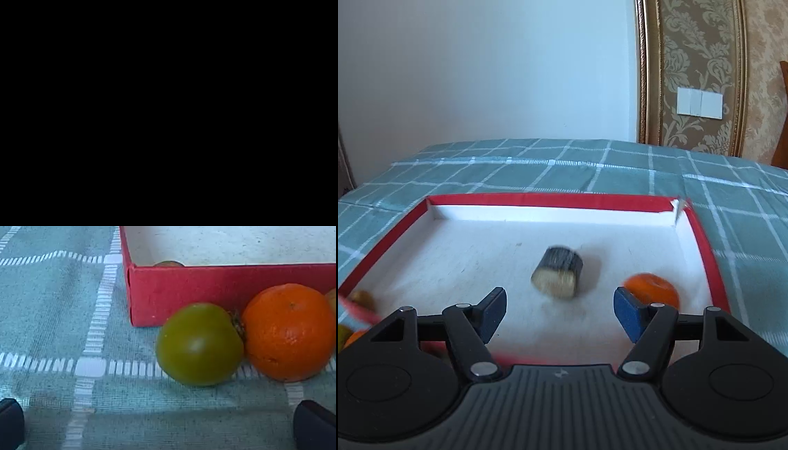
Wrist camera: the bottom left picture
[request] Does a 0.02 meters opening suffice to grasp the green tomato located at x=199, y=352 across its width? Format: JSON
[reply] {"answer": false}
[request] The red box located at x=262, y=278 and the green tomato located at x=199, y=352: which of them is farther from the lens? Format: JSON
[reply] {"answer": "red box"}
